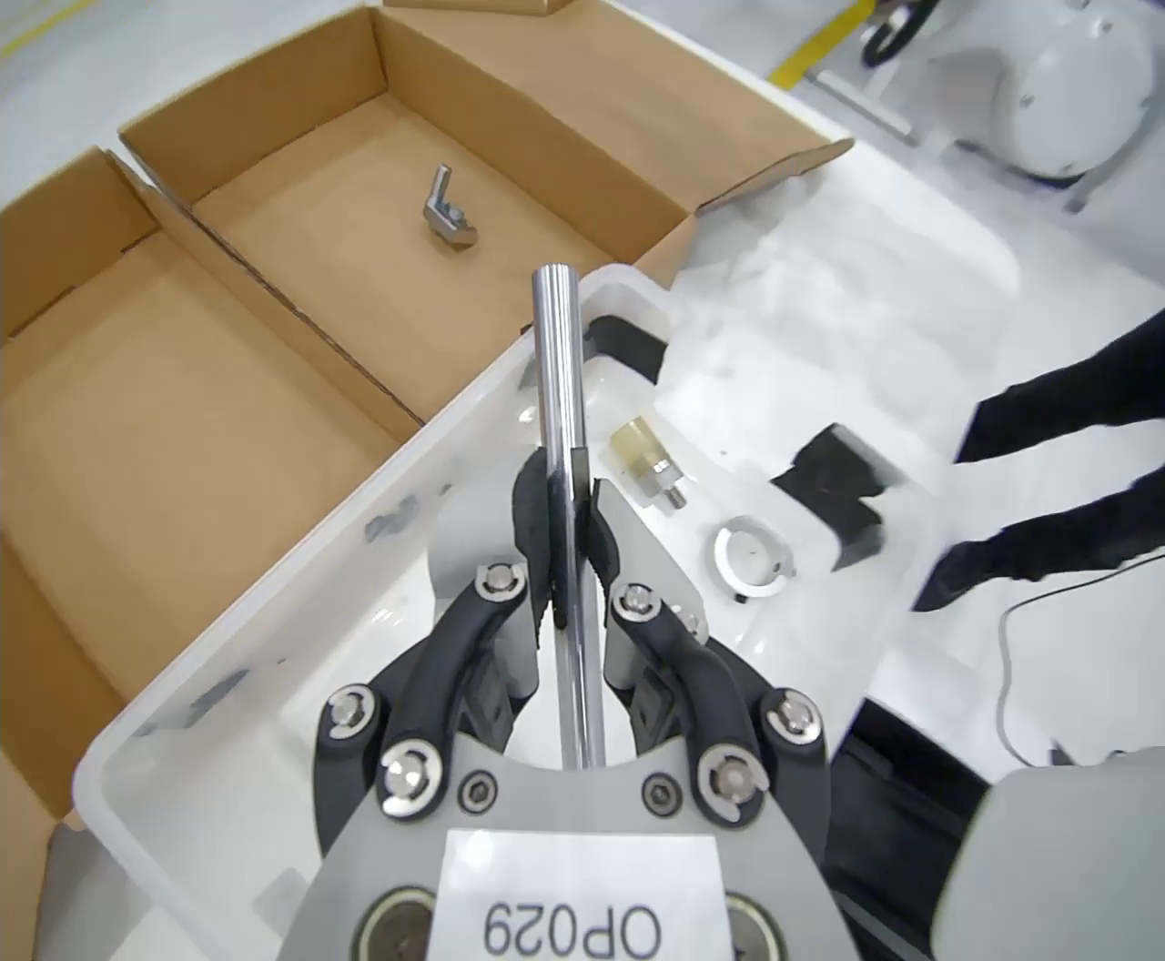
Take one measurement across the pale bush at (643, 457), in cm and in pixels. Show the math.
Physical span ≈ 6.1 cm
Edge pixels: (621, 427), (680, 508)
Apparent span = sqrt((680 - 621)^2 + (508 - 427)^2) = 100 px
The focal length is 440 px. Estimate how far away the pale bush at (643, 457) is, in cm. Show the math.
Depth = focal length * physical span / apparent span = 440 * 6.1 / 100 = 26.8 cm
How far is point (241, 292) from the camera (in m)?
0.267
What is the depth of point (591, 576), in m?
0.129
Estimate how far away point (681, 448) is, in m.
0.290
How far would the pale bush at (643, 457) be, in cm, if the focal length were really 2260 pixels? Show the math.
Depth = focal length * physical span / apparent span = 2260 * 6.1 / 100 = 137.9 cm
